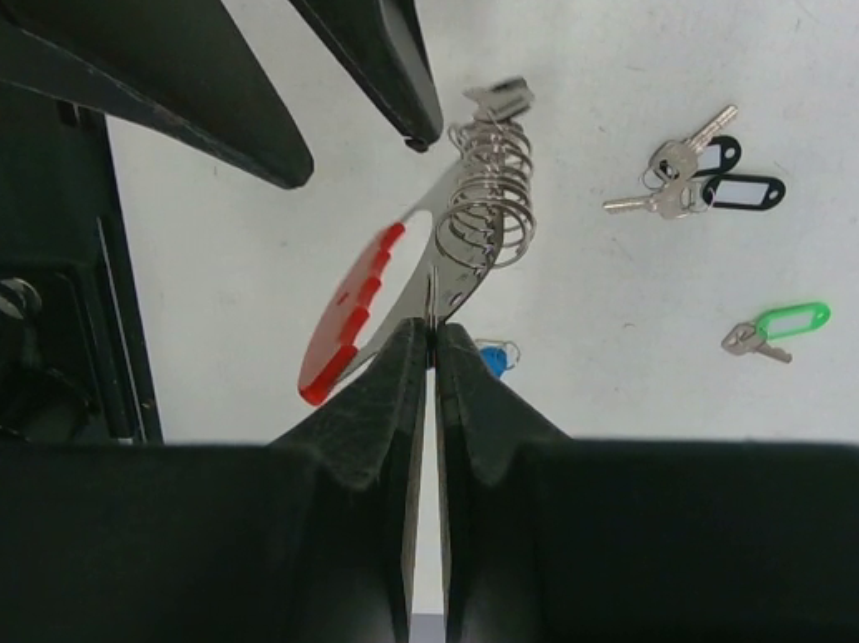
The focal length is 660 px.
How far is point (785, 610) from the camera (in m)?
0.029
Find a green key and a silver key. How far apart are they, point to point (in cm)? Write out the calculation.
Green key: pixel (796, 319), depth ≈ 42.0 cm
Silver key: pixel (743, 339), depth ≈ 43.0 cm
Difference in the image plane ≈ 3.3 cm
Depth difference = 43.0 - 42.0 = 1.0 cm
Total distance = sqrt(difference in the image plane^2 + depth difference^2) = sqrt(3.3^2 + 1.0^2) = 3.4 cm
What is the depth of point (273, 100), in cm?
14.9
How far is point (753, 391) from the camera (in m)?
0.455
